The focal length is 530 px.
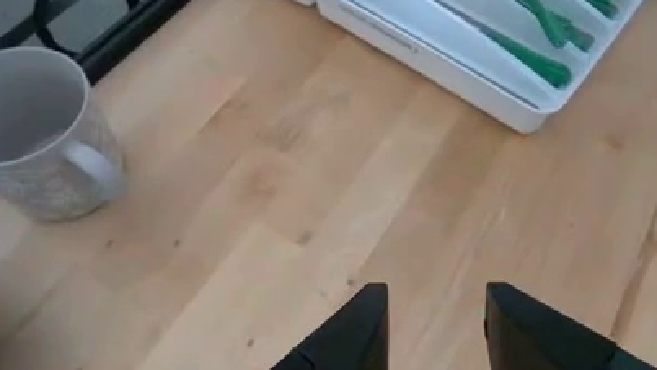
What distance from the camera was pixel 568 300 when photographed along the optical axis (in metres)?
0.38

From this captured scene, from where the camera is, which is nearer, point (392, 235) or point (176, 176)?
point (392, 235)

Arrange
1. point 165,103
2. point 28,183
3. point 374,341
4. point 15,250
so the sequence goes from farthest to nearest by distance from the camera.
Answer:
1. point 165,103
2. point 15,250
3. point 28,183
4. point 374,341

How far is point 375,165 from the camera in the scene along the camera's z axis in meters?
0.45

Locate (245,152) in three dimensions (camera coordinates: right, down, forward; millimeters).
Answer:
(-70, -27, 465)

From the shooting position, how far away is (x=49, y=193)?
39.7cm

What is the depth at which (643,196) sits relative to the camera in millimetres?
427

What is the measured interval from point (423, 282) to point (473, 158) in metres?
0.12

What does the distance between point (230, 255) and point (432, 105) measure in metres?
0.23

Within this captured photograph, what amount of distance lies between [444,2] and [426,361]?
36.7cm

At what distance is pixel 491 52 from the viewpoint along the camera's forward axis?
479mm

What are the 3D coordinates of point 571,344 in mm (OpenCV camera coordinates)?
(35, 23, 71)

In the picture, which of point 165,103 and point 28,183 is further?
point 165,103

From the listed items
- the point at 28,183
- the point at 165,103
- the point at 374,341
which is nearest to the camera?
the point at 374,341

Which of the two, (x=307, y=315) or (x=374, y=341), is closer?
(x=374, y=341)

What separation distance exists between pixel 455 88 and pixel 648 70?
7.99 inches

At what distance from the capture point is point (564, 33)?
0.51 metres

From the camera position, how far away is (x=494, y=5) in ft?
1.70

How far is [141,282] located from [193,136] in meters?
0.14

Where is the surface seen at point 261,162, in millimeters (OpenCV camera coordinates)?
(-55, -19, 460)

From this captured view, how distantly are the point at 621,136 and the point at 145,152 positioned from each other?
0.42 m

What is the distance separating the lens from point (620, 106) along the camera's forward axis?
1.565 ft

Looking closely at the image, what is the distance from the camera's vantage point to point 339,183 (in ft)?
1.46
